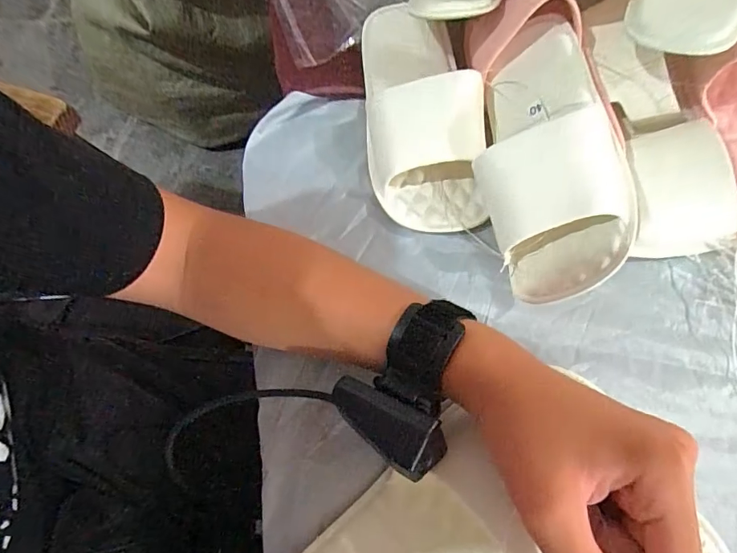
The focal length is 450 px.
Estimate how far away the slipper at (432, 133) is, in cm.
38.1
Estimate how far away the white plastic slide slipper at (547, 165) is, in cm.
34.0
